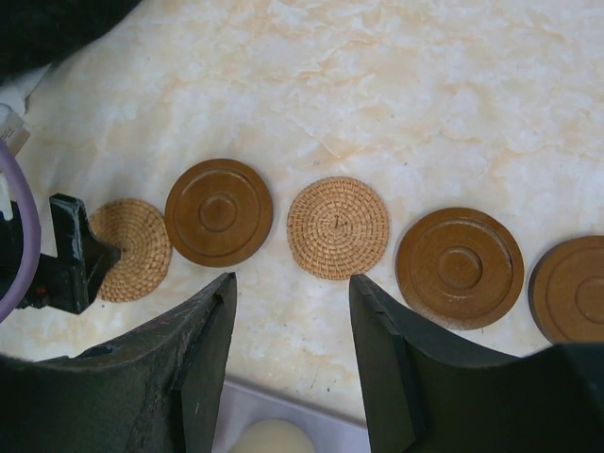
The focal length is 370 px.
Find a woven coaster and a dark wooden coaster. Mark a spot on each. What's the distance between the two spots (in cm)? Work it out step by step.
Woven coaster: at (338, 226), depth ≈ 35.2 cm
Dark wooden coaster: at (460, 266), depth ≈ 33.3 cm
Offset in the image plane ≈ 11.4 cm
Depth offset = 35.2 - 33.3 = 1.9 cm
Straight-line distance = √(offset in the image plane² + depth offset²) = √(11.4² + 1.9²) = 11.6 cm
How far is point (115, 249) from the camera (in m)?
0.36
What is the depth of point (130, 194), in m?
0.39
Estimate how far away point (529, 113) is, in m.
0.35
